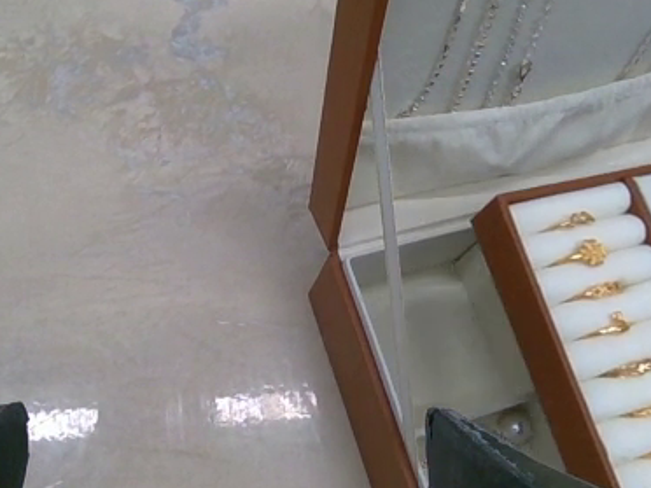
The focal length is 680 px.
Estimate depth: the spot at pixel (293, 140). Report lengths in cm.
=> 39.6 cm
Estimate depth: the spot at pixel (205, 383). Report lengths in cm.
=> 33.4 cm
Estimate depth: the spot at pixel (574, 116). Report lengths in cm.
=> 31.5 cm
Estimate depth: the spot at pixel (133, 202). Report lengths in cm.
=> 36.3 cm
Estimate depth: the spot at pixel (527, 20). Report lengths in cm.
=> 26.7 cm
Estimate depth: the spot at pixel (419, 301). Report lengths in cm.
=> 37.3 cm
